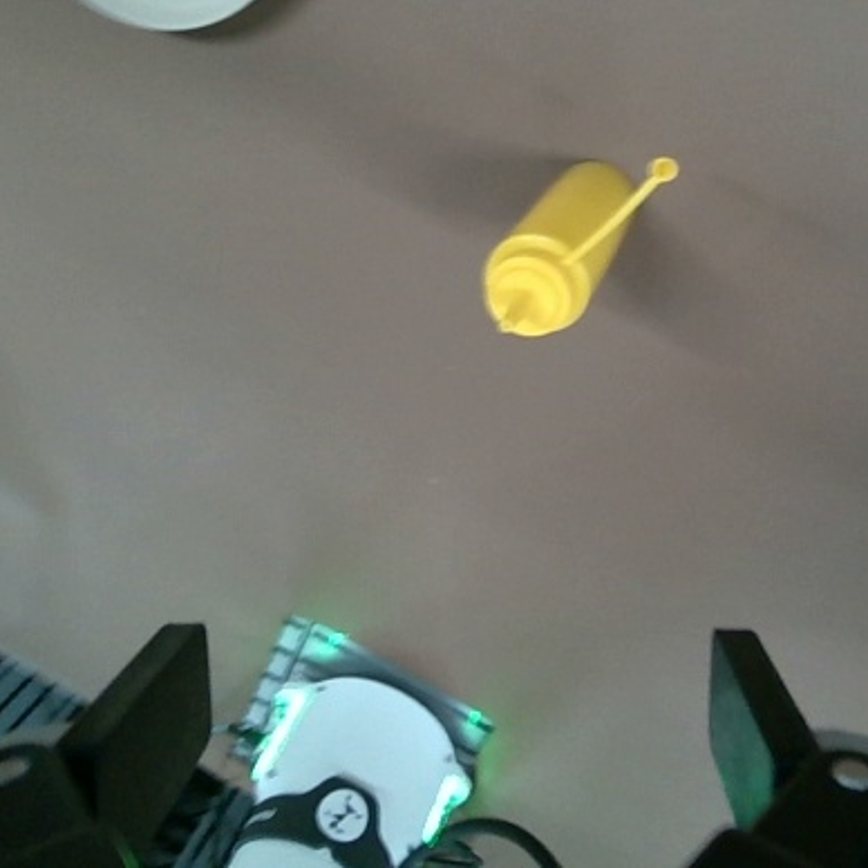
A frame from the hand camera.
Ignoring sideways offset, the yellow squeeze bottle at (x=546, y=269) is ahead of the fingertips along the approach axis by 213 mm.
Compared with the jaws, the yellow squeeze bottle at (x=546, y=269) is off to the right.
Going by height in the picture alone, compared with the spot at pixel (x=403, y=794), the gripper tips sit higher.
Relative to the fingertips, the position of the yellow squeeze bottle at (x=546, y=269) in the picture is higher.
